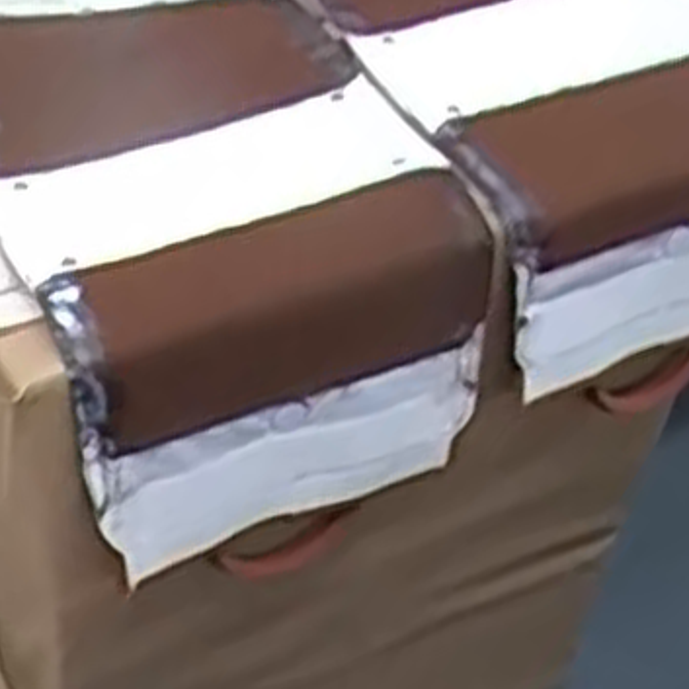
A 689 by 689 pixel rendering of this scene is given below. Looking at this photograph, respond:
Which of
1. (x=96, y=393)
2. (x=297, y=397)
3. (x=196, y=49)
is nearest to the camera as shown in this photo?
(x=96, y=393)

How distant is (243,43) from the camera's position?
91.1cm

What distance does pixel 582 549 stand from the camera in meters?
1.11

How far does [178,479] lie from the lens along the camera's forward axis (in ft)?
2.60

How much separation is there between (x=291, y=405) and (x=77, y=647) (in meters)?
0.20

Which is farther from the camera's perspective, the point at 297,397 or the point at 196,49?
the point at 196,49

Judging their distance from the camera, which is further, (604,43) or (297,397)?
(604,43)

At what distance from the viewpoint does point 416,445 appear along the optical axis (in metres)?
0.87

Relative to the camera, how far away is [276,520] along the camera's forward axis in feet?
2.81

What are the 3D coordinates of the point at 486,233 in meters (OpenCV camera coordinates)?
(0.077, -0.059, 0.818)

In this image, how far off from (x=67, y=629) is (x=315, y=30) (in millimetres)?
386

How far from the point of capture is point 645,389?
957 millimetres

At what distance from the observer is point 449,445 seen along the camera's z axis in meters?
0.89

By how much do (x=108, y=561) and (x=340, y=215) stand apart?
0.764ft

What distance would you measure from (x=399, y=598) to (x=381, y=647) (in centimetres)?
6.0

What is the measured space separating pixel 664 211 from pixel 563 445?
0.17 m

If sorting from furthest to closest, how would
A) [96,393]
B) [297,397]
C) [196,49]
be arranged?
[196,49]
[297,397]
[96,393]

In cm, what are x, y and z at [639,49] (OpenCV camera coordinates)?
(18.6, -18.5, 97.8)

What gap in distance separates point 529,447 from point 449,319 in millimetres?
156

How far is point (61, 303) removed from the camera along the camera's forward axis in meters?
0.73

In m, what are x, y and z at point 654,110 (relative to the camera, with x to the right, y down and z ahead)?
(0.189, -0.141, 0.939)

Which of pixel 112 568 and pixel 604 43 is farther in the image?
pixel 604 43

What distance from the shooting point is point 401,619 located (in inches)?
41.63
